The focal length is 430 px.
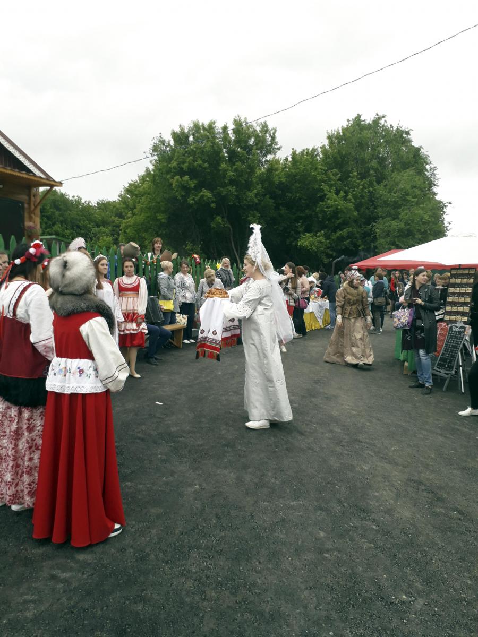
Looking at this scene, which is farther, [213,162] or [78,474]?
[213,162]

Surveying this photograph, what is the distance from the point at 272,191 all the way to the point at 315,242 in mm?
5782

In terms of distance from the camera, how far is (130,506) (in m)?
3.29

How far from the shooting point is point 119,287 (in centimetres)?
682

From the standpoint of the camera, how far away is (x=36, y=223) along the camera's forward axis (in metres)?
15.3

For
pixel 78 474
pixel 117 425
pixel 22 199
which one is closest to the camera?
pixel 78 474

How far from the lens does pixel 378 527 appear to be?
311 centimetres

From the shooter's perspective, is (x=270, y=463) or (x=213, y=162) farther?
(x=213, y=162)

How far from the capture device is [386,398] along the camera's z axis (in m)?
6.58

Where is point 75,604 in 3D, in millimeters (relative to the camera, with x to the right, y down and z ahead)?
(-869, 1524, 2277)

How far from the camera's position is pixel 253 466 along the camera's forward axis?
4047mm

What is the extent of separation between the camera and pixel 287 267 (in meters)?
11.6

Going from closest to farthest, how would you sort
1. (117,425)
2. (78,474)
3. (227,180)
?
1. (78,474)
2. (117,425)
3. (227,180)

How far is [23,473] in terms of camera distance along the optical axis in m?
3.11

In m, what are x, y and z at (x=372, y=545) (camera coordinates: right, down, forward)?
(0.90, 1.54, 2.89)

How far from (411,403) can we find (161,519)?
455cm

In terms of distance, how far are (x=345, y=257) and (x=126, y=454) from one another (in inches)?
1276

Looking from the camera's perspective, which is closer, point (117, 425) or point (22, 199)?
point (117, 425)

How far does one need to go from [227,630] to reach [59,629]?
0.83 metres

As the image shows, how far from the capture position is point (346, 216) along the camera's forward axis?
34219mm

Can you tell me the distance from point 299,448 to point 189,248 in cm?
3144

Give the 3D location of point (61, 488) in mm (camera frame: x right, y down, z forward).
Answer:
(-1105, 1058, 2662)

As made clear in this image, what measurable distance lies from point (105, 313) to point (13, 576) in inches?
63.9
